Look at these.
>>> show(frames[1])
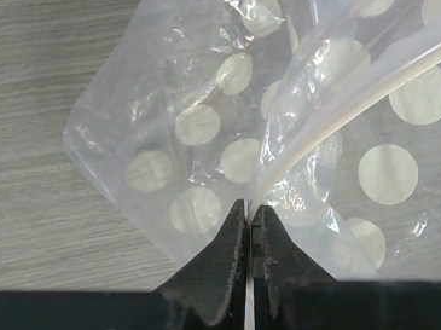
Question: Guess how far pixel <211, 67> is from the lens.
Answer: 29.5 centimeters

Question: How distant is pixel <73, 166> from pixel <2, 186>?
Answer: 4.3 centimeters

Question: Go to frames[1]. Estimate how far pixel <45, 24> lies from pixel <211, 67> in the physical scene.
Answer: 9.9 centimeters

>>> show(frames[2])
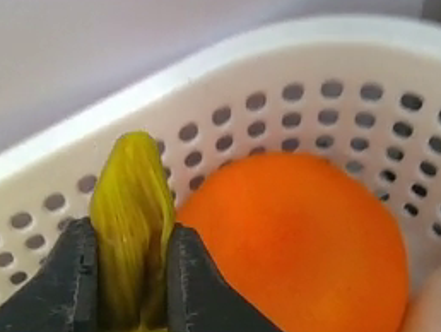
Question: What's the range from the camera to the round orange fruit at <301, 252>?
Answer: 19.2 centimeters

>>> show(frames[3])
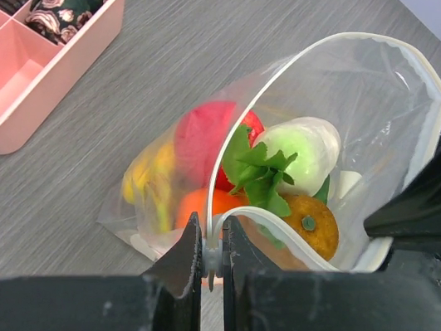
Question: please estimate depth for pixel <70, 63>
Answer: 31.9 centimeters

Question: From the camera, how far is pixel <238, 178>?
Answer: 18.2 centimeters

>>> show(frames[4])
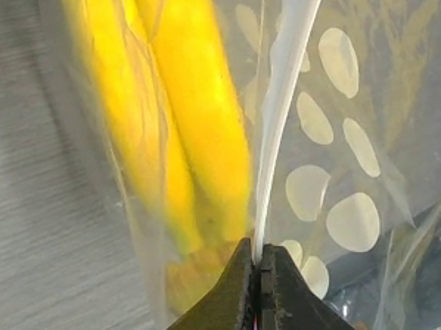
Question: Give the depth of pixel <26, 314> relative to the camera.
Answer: 35.3 centimeters

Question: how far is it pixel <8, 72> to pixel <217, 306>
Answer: 25.5 centimeters

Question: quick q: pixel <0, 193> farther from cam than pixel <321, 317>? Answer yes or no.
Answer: Yes

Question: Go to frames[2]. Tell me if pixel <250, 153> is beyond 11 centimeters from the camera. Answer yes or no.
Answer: Yes

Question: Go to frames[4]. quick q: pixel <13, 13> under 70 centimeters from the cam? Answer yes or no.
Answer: Yes

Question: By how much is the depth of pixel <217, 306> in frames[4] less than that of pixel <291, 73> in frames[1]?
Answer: 19.2 centimeters

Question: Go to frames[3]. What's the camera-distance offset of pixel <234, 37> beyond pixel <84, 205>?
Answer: 11.5 centimeters

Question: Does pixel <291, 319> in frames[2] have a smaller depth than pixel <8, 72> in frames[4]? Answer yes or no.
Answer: Yes

